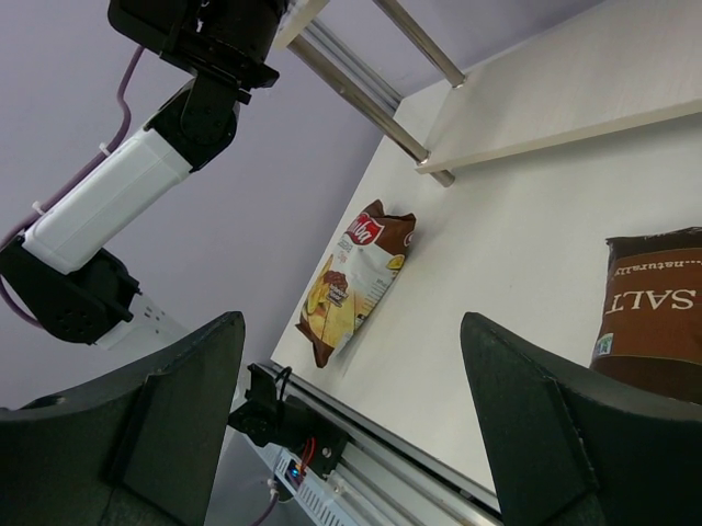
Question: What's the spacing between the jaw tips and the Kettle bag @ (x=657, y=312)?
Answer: roughly 27.6 cm

